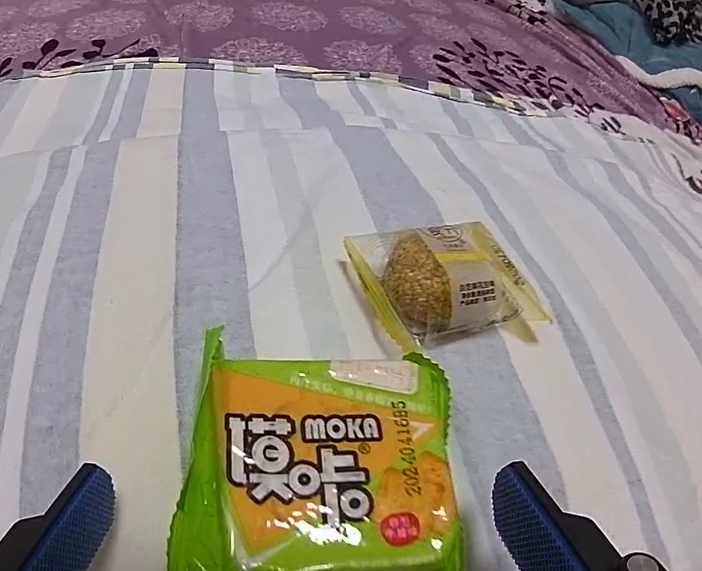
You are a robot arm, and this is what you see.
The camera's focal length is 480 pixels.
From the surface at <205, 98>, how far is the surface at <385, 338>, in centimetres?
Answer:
28.9 centimetres
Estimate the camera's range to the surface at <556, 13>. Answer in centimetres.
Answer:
90.9 centimetres
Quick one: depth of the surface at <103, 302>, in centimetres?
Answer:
15.3 centimetres
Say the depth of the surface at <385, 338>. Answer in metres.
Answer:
0.165 metres
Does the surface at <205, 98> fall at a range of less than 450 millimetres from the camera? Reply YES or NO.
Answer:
YES
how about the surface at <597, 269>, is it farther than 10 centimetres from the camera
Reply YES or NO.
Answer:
YES
